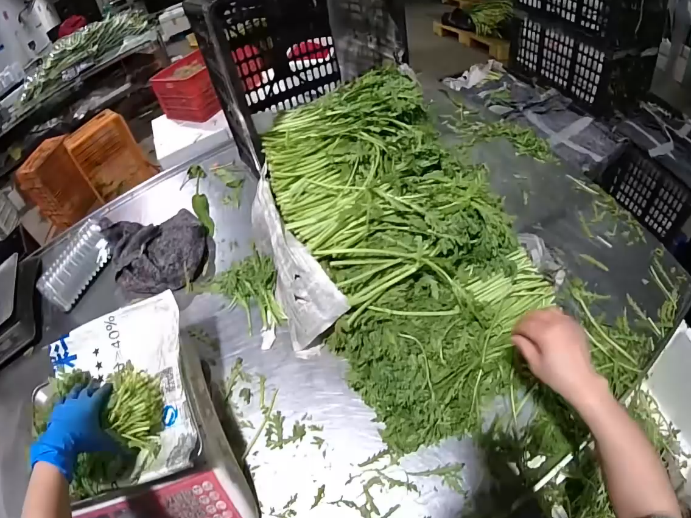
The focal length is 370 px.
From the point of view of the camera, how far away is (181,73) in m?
1.840

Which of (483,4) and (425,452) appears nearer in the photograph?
(425,452)

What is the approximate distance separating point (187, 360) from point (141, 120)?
127.29 inches

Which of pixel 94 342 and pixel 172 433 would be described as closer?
pixel 172 433

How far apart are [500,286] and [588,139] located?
0.905m

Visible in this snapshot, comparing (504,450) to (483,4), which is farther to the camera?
(483,4)

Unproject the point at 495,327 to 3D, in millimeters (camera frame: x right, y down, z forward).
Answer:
(236, 105, 546)

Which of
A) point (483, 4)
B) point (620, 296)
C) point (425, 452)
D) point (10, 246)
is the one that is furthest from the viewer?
point (483, 4)

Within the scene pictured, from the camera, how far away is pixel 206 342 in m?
0.649

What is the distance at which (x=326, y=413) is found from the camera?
540mm

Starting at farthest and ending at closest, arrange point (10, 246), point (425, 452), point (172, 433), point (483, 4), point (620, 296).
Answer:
point (483, 4) → point (10, 246) → point (620, 296) → point (425, 452) → point (172, 433)

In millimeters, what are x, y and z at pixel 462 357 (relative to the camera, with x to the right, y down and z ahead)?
(172, 143, 516)

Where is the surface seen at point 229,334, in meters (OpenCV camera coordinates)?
(-0.212, 0.138, 0.651)

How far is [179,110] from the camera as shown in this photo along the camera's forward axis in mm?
1993

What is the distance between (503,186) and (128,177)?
256.7 cm

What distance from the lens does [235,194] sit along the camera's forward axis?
0.868 m

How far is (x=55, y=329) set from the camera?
699 millimetres

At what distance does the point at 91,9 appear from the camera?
6777mm

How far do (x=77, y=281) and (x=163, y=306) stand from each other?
16.36 inches

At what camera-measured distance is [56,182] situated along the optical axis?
6.608 ft

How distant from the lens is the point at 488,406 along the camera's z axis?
1.685 ft

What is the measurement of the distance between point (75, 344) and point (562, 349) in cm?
71.5

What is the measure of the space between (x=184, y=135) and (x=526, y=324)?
6.680 ft
